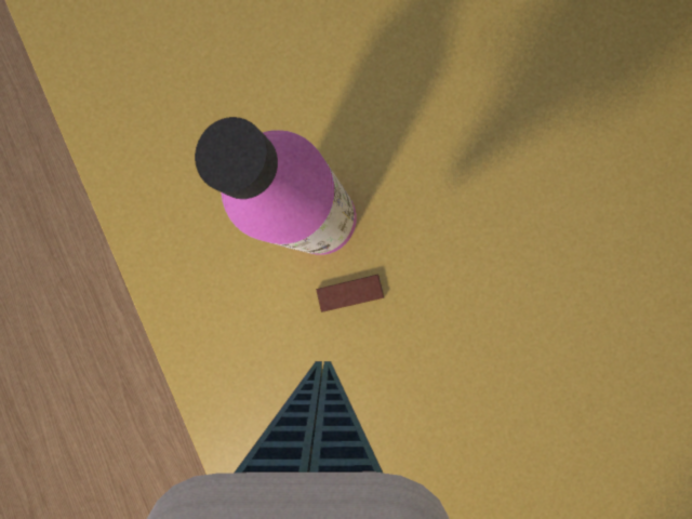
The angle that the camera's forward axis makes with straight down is 10 deg.
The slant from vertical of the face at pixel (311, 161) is 28 deg.
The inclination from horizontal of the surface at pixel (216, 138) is 0 deg.
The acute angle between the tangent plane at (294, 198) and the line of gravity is 28 deg.
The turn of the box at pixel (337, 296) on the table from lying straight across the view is 13 deg.
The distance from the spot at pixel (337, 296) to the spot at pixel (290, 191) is 13cm.
